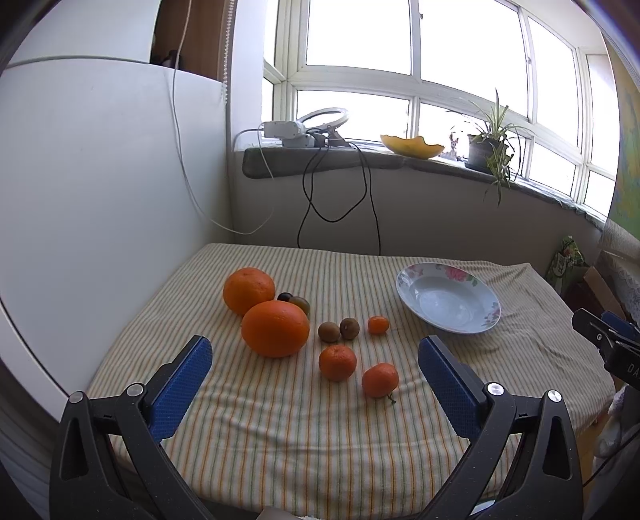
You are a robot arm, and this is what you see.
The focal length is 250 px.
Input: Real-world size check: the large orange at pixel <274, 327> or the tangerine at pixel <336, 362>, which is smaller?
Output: The tangerine.
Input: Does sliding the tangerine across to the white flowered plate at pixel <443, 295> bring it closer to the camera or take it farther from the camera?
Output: Farther.
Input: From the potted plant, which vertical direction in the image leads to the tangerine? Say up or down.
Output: Down.
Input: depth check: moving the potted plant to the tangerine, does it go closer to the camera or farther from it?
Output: Closer.
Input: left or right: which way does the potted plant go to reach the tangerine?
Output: Left.
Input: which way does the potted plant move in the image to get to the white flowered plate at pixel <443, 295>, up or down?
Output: Down.
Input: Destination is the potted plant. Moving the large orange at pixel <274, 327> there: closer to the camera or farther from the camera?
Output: Farther.
